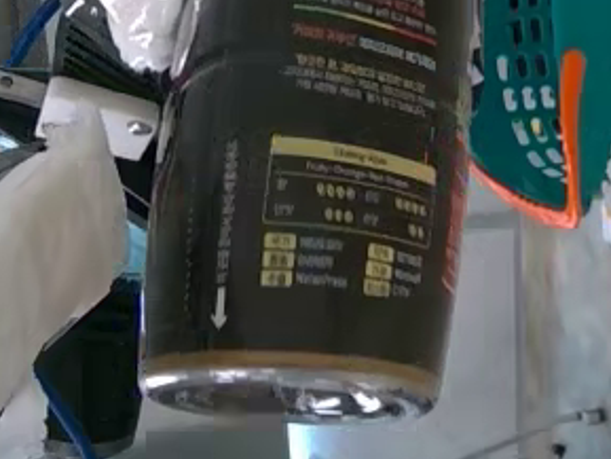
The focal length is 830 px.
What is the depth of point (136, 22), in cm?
19.6
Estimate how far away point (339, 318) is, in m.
0.152
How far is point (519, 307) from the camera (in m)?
3.057
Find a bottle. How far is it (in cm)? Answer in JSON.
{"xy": [311, 119], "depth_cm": 16.2}
